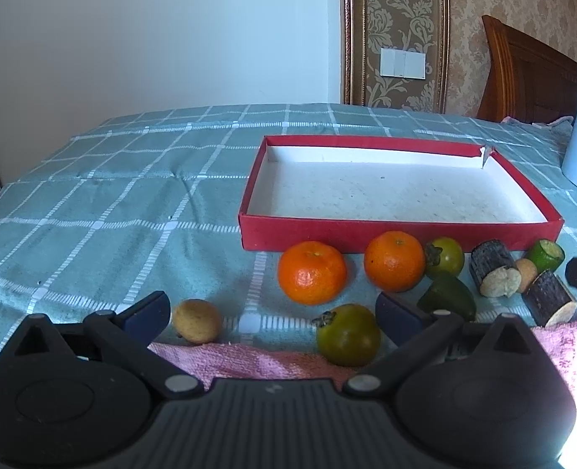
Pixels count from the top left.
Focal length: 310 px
(1) does the checked desk at 114,212 exceed 50 cm in distance from the camera
Solution: No
(2) Which is farther from the spot the photo was taken from, the spot at pixel 168,413 or the green persimmon at 349,335?
Solution: The green persimmon at 349,335
(3) As seen in the photo, which lies farther from the camera: the spot at pixel 185,1 or the spot at pixel 458,273?
Solution: The spot at pixel 185,1
(4) How far is the checked desk at 114,212 from the spot at pixel 229,117?
Solution: ~36.3 cm
(5) Estimate the true distance between the spot at pixel 458,273 and the green persimmon at 349,335.
Solution: ~10.7 cm
(6) Compare the depth of the spot at pixel 435,178 and the spot at pixel 229,117. Which is farther?
Solution: The spot at pixel 229,117
